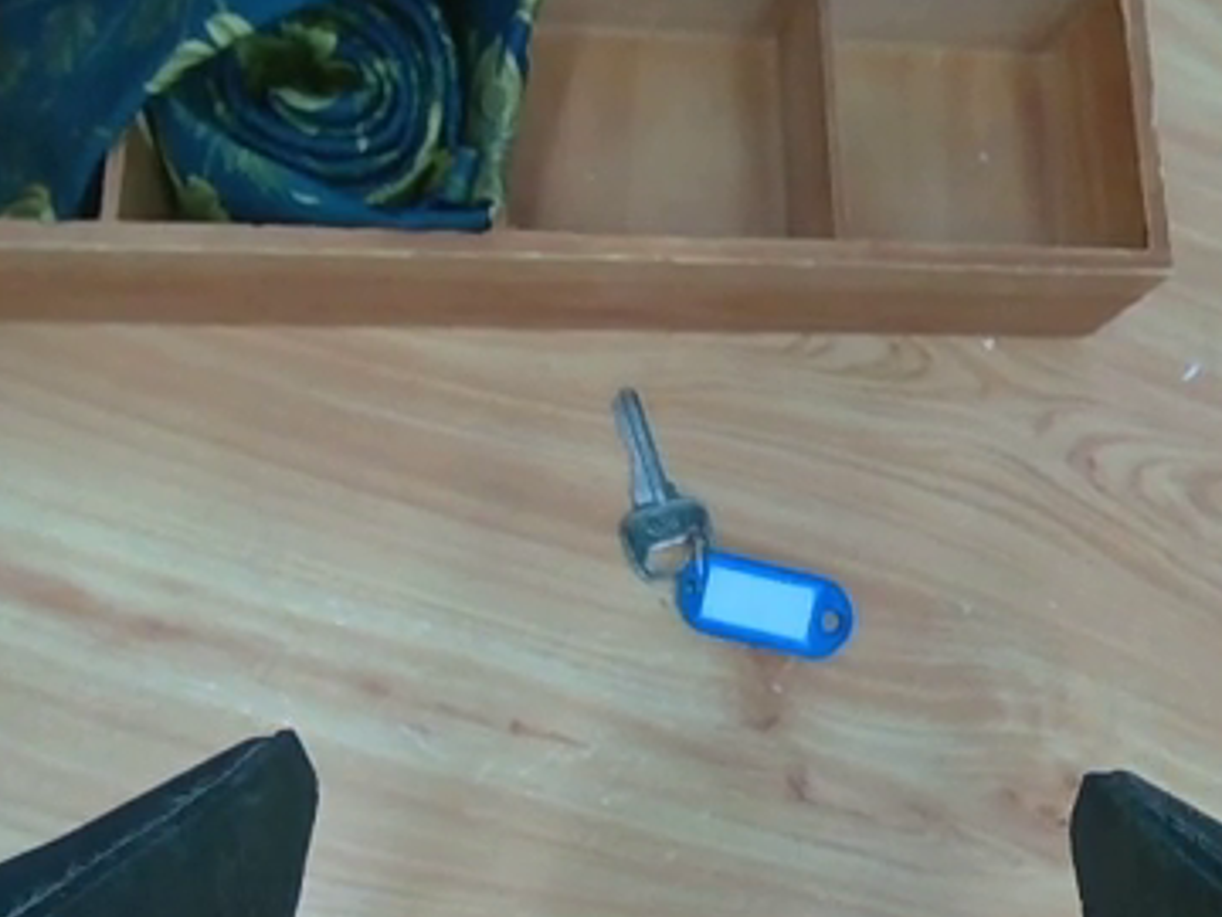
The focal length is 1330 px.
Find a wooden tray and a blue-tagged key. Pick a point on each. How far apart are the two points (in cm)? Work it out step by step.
Wooden tray: pixel (799, 130), depth ≈ 36.5 cm
Blue-tagged key: pixel (741, 599), depth ≈ 35.6 cm
Offset across the image ≈ 13.0 cm
Depth offset = 36.5 - 35.6 = 0.9 cm
Distance = √(offset across the image² + depth offset²) = √(13.0² + 0.9²) = 13.0 cm
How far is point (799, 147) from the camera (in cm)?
36.5
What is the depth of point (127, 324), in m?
0.34
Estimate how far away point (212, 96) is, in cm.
30.9
